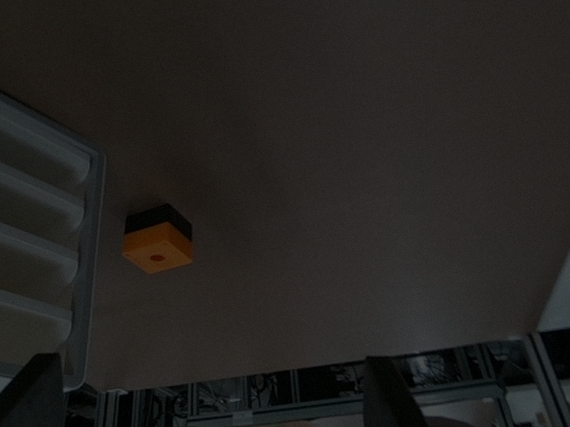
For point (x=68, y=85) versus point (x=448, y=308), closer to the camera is point (x=68, y=85).
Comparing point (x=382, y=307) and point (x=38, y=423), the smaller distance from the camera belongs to point (x=38, y=423).
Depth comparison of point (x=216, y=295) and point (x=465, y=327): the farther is point (x=465, y=327).
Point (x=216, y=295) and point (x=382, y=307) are 37cm apart.
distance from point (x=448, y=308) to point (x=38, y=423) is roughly 113cm
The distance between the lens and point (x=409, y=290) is 107cm.
